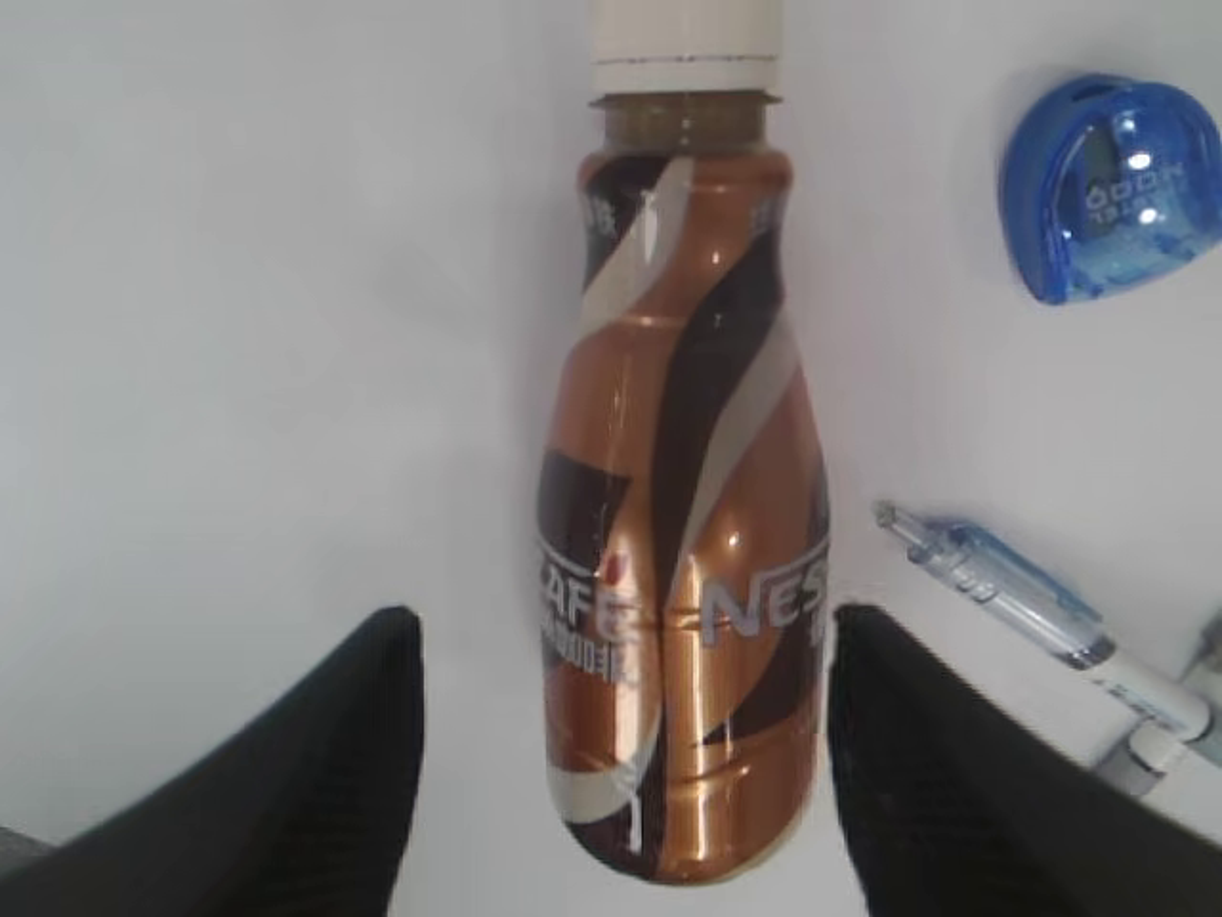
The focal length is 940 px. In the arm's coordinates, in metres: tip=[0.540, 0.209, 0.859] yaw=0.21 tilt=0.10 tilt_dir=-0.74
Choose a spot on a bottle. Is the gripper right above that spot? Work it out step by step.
Bottle: pixel (684, 482)
Where the gripper would land: (613, 499)
Offset right in the picture ≈ 0.011 m
Offset up in the picture ≈ 0.004 m
Picture right, in the arm's axes = (cos(yaw), sin(yaw)) = (cos(0.21), sin(0.21)) = (0.978, 0.208)
Picture up, in the arm's axes = (-sin(yaw), cos(yaw)) = (-0.208, 0.978)
Move = offset right · picture right + offset up · picture up = 0.011 · (0.978, 0.208) + 0.004 · (-0.208, 0.978) = (0.010, 0.006) m
New position = tip + move = (0.540, 0.209) + (0.010, 0.006) = (0.550, 0.215) m
Distance to move = √(0.010² + 0.006²) = 0.012 m
Lined up (within 0.02 m)? 0.012 < 0.02, so yes
